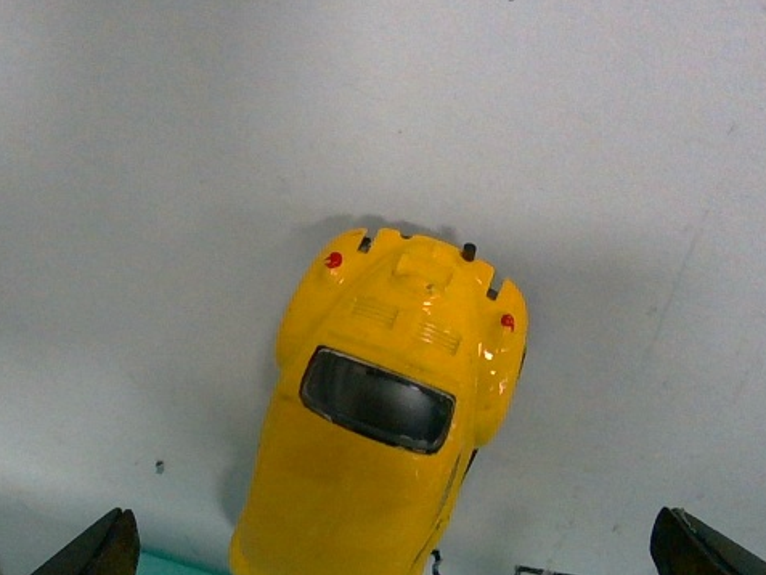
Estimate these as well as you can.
Question: How much more must the gripper move forward for its fingers to be level with the toy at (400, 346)?
Answer: 1.8 centimetres.

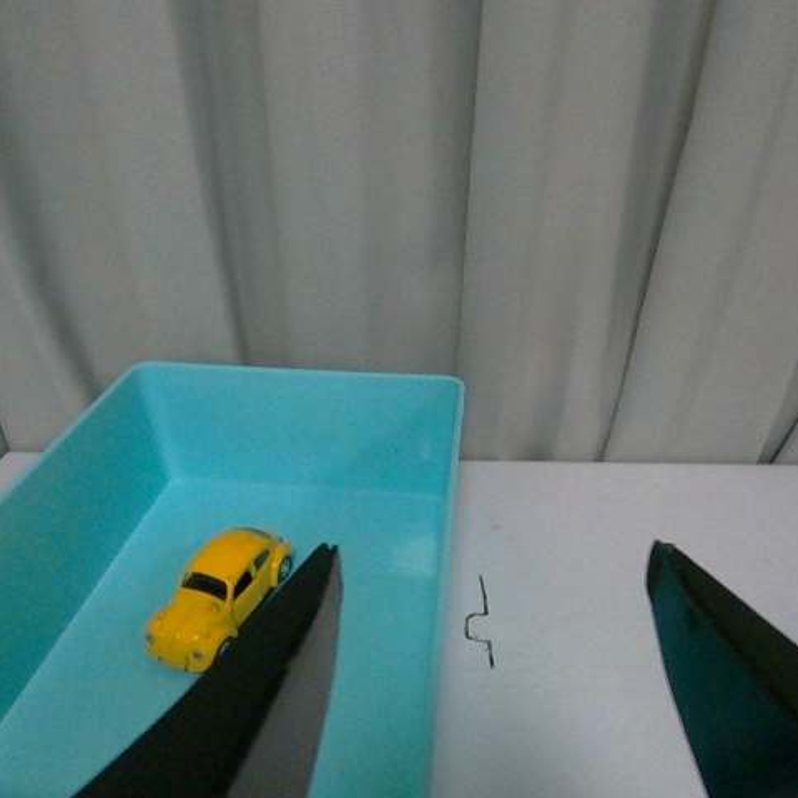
Question: How much more must the gripper move forward for its fingers to be level with the toy at (241, 564)?
1) 10.8 centimetres
2) 21.7 centimetres
Answer: 2)

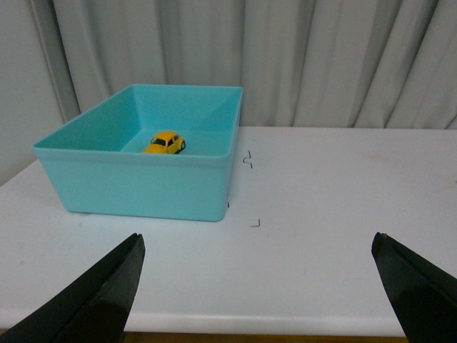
Question: How much more must the gripper move forward for its fingers to be level with the toy at (167, 142)?
1) 60.5 centimetres
2) 40.0 centimetres
Answer: 2)

